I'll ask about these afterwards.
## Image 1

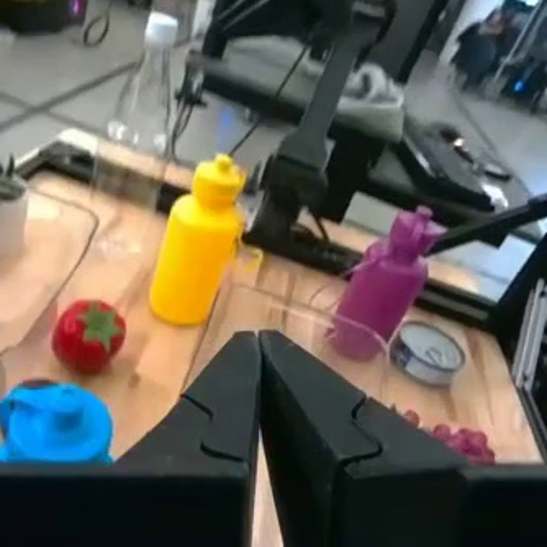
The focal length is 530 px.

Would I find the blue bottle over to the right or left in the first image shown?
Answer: left
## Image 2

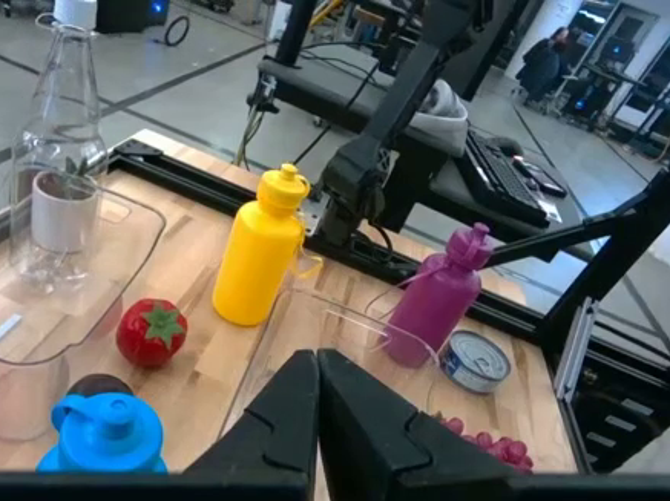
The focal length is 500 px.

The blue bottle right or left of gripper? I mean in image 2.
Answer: left
